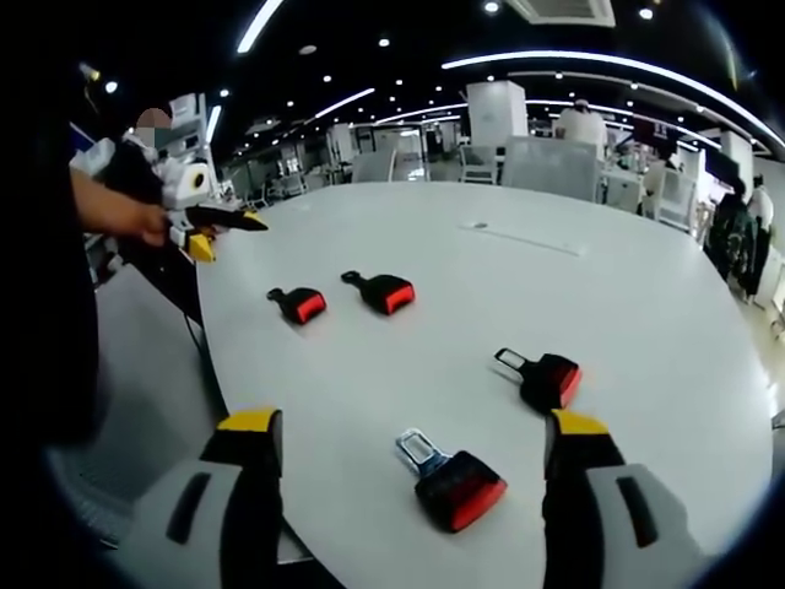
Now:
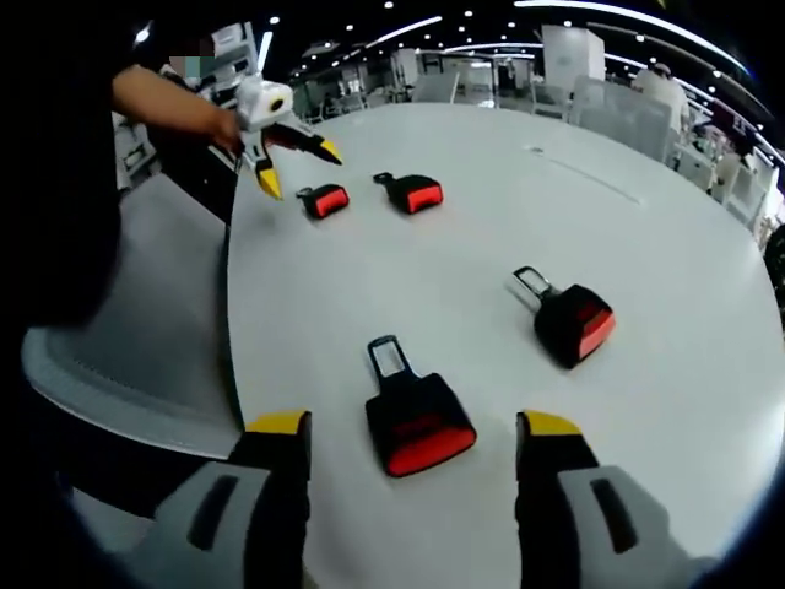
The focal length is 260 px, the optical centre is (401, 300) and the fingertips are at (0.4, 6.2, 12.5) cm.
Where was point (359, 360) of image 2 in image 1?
[391, 454]
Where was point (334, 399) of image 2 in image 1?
[379, 490]
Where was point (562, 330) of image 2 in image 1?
[544, 393]
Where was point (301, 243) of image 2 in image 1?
[292, 351]
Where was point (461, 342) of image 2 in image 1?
[468, 421]
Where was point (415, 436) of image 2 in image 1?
[465, 496]
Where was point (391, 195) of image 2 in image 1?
[365, 295]
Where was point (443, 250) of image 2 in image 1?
[426, 345]
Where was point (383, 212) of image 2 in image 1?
[360, 314]
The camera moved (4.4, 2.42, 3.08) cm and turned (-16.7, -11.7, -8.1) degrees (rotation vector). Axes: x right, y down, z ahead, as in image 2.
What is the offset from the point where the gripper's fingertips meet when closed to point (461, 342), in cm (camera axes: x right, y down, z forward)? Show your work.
Match in image 1: (468, 421)
Lens distortion: small
Corrected for the turn = (468, 421) rotated by (16.7, 11.7, 8.1) degrees = (507, 354)
Shift in x = 507 − 461 = 46 px
Pixels from centre = 507 − 401 = 106 px
Depth = (focal length × move right − pixels from centre × move ahead) / shift = (260 × 4.4 − 106 × 3.08) / 46 = (1144 − 326.48) / 46 = 817.52 / 46 = 17.8 cm
Right of the camera ≈ 4.2 cm
Down from the camera ≈ 3.0 cm
From the fingertips = (right, down, depth) − fingertips = (4.2, 3.0, 17.8) − (0.4, 6.2, 12.5) = (3.8, -3.2, 5.3) cm
Would the fingertips close on that exact spot? no
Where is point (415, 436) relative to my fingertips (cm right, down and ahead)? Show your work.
Match in image 1: (465, 496)
Lens distortion: too large to triangulate
Depth by eye ≈ 10.7 cm
Right of the camera ≈ 0.6 cm
Down from the camera ≈ 6.2 cm
From the fingertips = (right, down, depth) − fingertips = (0.6, 6.2, 10.7) − (0.4, 6.2, 12.5) = (0.2, 0.0, -1.8) cm
Would the fingertips close on that exact spot? yes
